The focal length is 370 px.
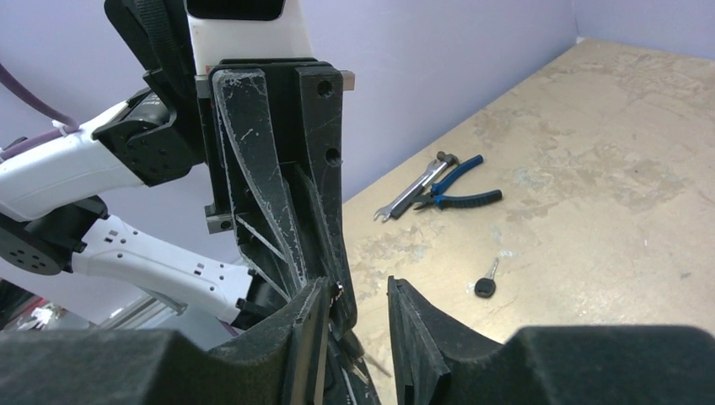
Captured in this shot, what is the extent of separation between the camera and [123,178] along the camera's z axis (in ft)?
1.015

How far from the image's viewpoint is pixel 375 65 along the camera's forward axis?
68.3cm

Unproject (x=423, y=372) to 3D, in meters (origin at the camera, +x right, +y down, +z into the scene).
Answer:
(0.010, 0.027, 0.060)

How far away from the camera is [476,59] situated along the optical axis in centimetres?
74.2

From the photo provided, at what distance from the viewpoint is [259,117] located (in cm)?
16.5

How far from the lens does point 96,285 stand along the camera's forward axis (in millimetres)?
880

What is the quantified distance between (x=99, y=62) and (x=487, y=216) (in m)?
0.636

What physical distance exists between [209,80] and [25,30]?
55.2 cm

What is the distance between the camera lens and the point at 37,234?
375 millimetres

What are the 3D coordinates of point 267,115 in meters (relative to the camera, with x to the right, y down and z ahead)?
(-0.044, -0.041, 0.166)

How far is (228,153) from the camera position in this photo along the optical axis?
0.178 m

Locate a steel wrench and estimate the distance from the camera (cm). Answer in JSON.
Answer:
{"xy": [413, 194], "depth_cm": 67.8}

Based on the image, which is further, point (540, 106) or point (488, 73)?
point (488, 73)

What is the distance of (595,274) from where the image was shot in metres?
0.438

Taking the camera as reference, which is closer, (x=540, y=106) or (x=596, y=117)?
(x=596, y=117)

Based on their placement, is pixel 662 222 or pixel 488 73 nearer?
pixel 662 222

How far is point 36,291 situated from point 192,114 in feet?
3.044

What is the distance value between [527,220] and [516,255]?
0.061 metres
